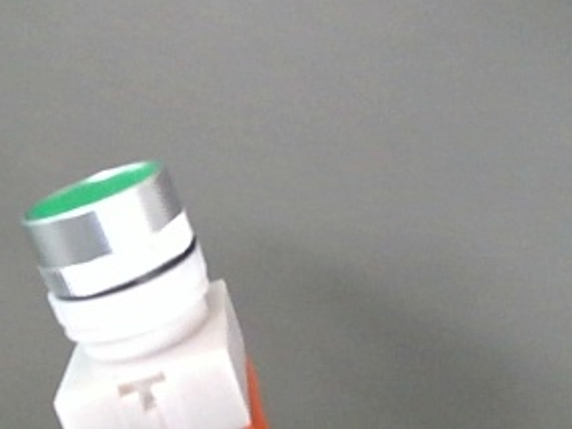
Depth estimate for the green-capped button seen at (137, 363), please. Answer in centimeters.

around 13 cm

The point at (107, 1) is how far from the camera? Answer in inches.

around 14 in

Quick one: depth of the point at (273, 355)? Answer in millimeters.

around 376 mm

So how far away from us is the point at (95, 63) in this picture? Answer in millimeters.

around 350 mm

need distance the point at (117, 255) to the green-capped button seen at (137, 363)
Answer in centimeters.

around 2 cm

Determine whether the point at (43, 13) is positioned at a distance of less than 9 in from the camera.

no

